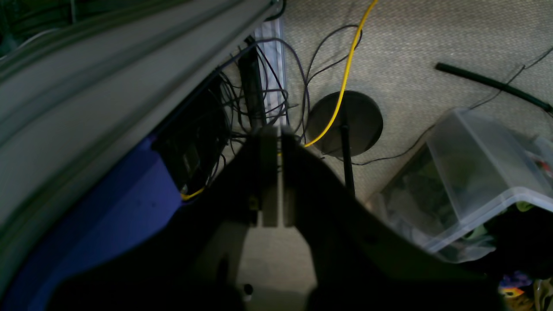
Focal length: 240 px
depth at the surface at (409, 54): 0.56 m
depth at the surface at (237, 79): 0.65 m
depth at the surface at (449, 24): 0.51 m
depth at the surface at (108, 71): 0.13 m
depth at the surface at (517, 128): 0.63 m
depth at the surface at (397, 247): 0.06 m
